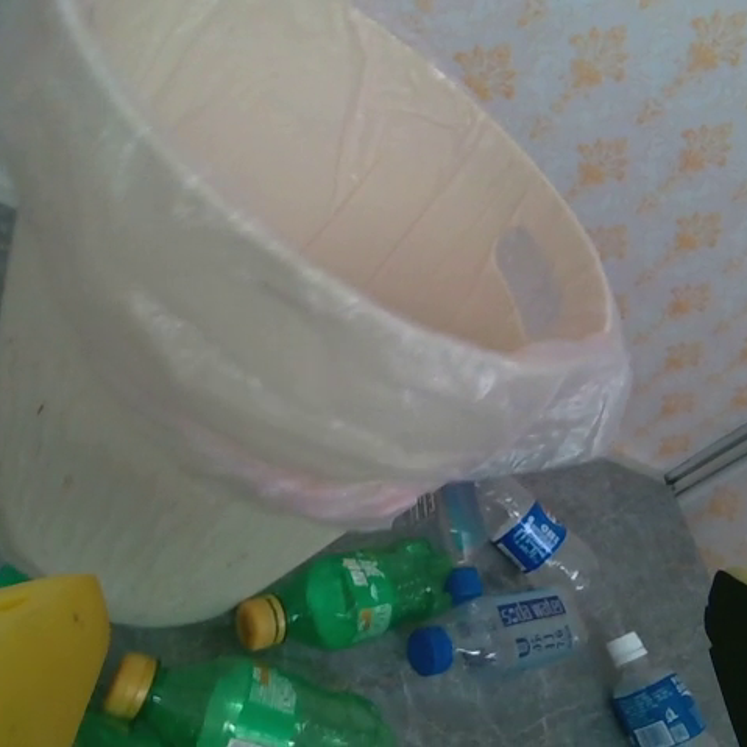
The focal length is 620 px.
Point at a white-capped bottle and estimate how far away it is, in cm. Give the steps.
Position in the image: (657, 710)
Edges: (616, 716), (683, 683)
Span in the image = sqrt((683 - 616)^2 + (716 - 683)^2) = 75 px
Real span: about 6.5 cm
Distance = focal length * real span / span in the image = 620 * 6.5 / 75 = 53.7 cm
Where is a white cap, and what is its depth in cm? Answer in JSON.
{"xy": [626, 647], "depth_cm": 55.0}
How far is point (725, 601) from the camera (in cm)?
8.8
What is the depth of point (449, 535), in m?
0.50
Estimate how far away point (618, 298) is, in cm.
68.2
